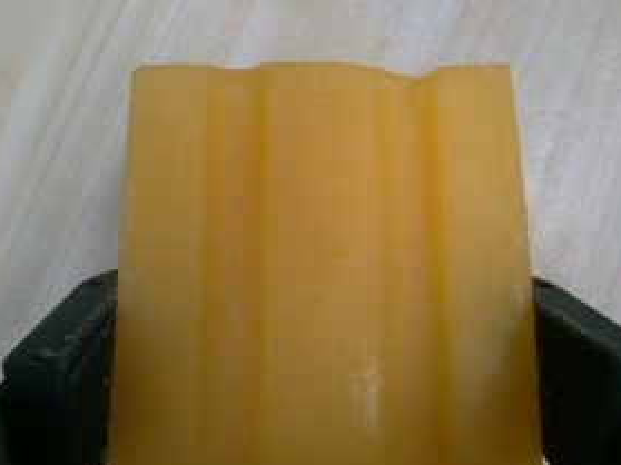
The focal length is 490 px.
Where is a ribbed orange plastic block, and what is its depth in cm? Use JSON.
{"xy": [321, 310], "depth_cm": 7.1}
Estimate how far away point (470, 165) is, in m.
0.075
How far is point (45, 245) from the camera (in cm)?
11.8
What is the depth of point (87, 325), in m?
0.072
